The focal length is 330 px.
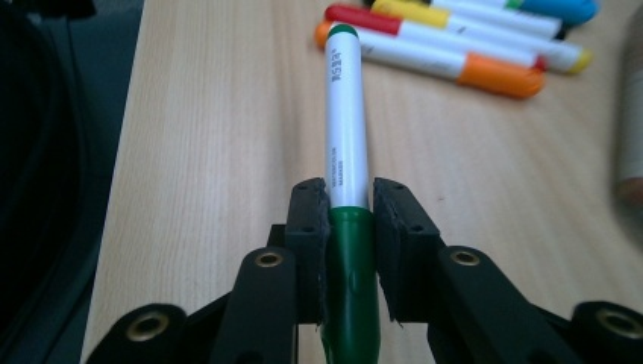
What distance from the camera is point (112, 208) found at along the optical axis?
153 millimetres

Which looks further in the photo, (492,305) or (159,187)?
(159,187)

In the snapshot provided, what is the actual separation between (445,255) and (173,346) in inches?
2.12

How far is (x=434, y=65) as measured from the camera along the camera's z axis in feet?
0.622

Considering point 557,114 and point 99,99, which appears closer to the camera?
point 557,114

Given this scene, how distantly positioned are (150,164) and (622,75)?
0.947ft

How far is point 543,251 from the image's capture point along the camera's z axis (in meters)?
0.156

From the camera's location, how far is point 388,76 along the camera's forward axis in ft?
0.652

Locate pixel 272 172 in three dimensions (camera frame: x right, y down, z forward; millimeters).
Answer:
(-25, -5, 166)

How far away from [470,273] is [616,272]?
143mm

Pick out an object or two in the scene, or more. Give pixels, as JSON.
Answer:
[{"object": "green marker", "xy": [348, 152]}]

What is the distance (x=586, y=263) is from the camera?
0.507 ft

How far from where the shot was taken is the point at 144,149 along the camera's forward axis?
168 mm

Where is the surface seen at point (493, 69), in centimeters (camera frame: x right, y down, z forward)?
(9.8, -6.4, 18.6)

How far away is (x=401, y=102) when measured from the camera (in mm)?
191

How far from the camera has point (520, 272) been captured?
15.1 cm

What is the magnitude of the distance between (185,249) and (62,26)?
275mm
